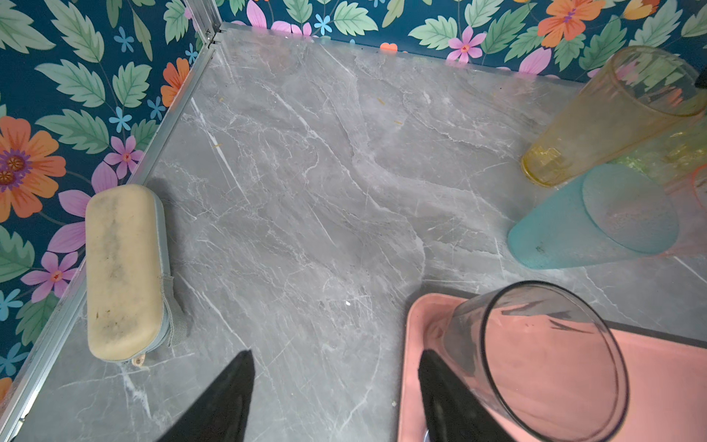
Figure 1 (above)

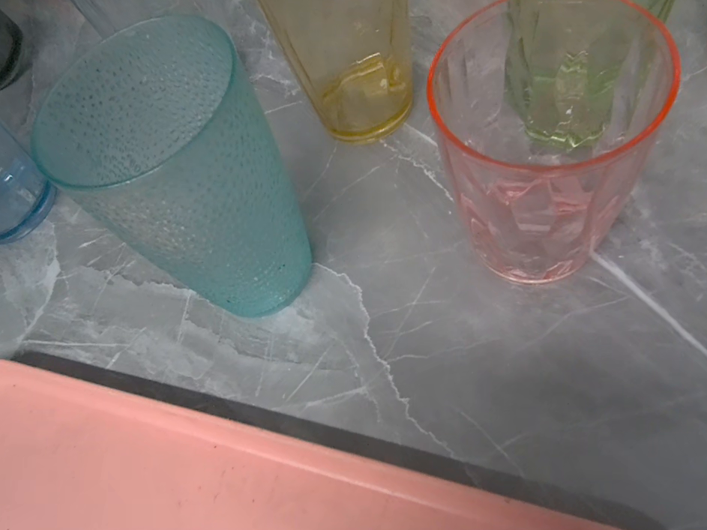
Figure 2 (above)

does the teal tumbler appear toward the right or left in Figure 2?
Left.

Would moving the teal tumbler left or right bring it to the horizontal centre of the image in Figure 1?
Left.

